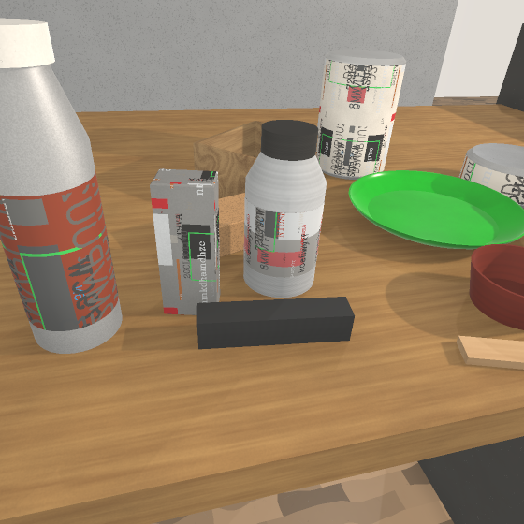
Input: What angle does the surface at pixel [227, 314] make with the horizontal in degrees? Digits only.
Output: 0
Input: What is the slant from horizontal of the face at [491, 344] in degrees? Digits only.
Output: 0
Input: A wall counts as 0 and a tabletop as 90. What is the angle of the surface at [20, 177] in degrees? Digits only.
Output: 0
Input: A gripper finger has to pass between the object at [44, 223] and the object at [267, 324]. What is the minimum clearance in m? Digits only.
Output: 0.042
